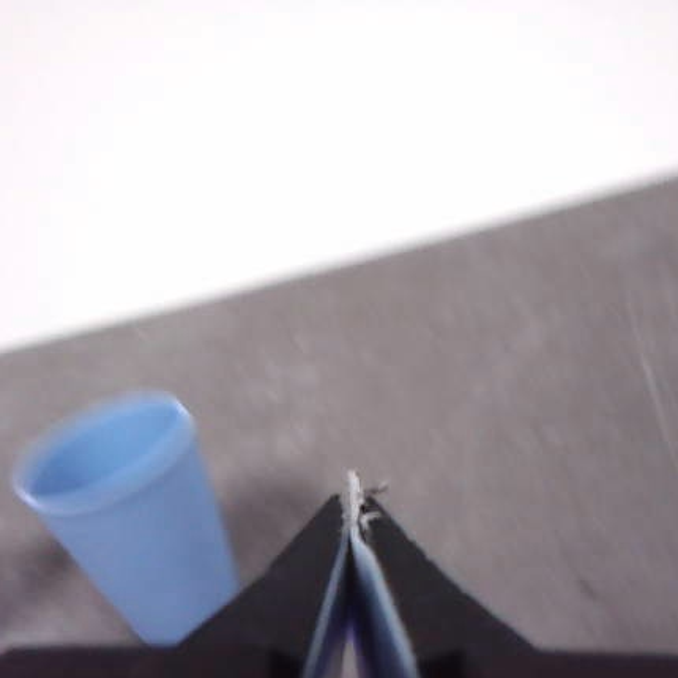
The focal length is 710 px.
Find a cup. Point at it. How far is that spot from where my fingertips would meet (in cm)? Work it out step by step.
Where the fingertips would meet: at (352, 513), depth ≈ 13.4 cm
Cup: at (160, 551), depth ≈ 32.9 cm
Forward = object depth - fingertip depth = 32.9 - 13.4 = 19.5 cm
Right of the fingertips ≈ -8.9 cm
Down from the fingertips ≈ 5.5 cm
Total distance = √(forward² + right² + down²) = √(19.5² + (-8.9)² + 5.5²) = 22.1 cm
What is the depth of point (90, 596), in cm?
41.5
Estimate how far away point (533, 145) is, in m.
0.726
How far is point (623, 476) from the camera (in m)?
0.381
